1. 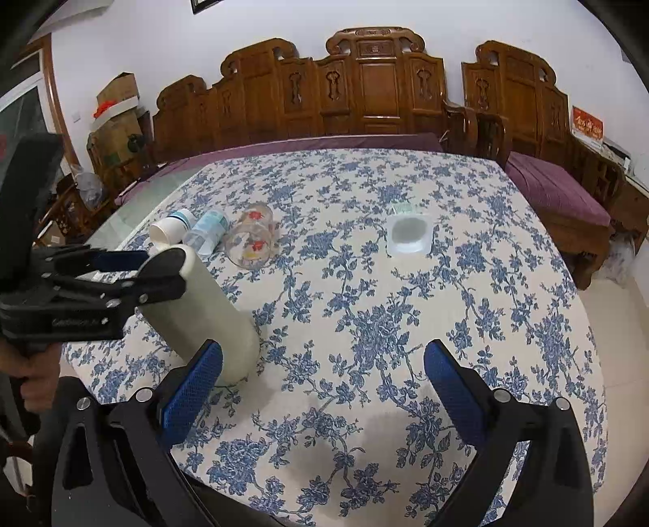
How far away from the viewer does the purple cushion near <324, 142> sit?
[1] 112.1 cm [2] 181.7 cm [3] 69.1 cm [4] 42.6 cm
[1]
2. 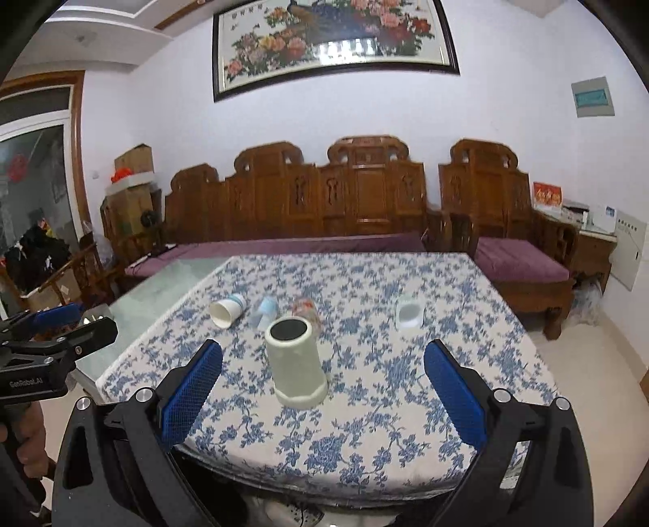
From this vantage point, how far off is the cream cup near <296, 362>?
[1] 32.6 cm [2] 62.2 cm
[1]
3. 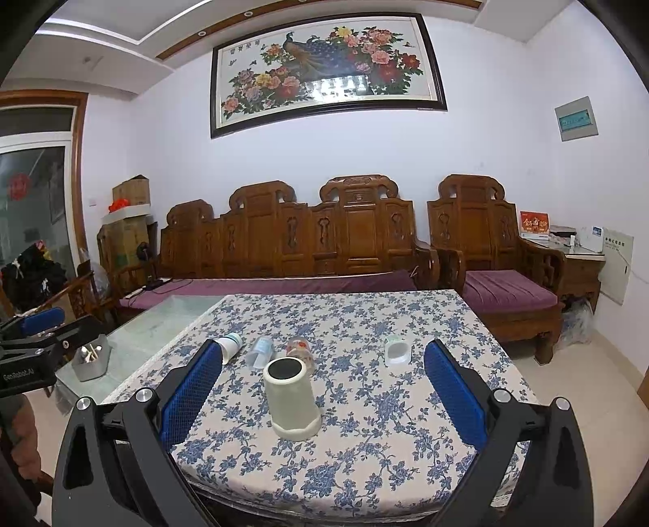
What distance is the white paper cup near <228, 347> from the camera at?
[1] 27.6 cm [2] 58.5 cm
[2]
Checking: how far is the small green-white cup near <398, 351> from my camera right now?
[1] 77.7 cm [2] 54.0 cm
[2]
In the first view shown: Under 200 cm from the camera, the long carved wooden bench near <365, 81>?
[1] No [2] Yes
[2]
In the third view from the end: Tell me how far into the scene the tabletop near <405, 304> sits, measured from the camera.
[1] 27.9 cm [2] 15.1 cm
[1]
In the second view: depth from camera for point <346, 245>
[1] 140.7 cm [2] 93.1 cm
[1]
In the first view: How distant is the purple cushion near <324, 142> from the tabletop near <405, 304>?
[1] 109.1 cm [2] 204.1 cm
[1]
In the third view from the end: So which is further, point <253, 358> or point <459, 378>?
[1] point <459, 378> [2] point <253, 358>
[2]
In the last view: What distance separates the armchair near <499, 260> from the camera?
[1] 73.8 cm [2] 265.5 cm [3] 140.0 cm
[3]
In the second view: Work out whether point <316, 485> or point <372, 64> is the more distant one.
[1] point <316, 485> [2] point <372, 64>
[2]
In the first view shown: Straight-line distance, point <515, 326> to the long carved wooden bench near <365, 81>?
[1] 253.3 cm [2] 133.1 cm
[2]
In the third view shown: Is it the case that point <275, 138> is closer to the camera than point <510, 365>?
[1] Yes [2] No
[2]
